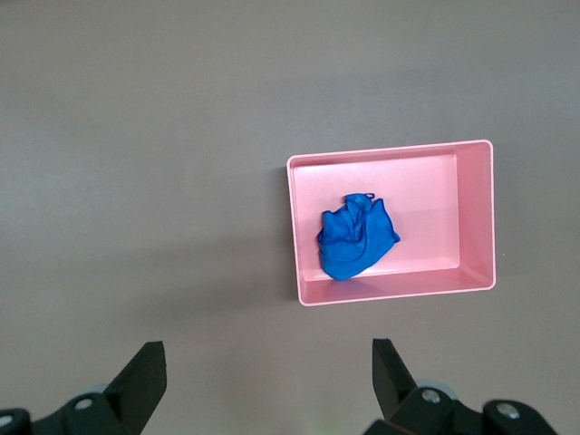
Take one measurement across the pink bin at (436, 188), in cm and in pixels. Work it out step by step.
Real size: about 33.7 cm
Edge pixels: (293, 231), (493, 214)
Size in the image = sqrt((493 - 293)^2 + (231 - 214)^2) = 201 px
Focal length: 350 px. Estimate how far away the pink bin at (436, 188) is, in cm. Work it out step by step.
Depth = focal length * real size / size in the image = 350 * 33.7 / 201 = 58.7 cm
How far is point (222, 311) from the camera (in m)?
0.671
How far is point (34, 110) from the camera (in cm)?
62.6
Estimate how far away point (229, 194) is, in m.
0.644
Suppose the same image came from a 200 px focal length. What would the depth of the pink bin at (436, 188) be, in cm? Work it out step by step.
Depth = focal length * real size / size in the image = 200 * 33.7 / 201 = 33.5 cm
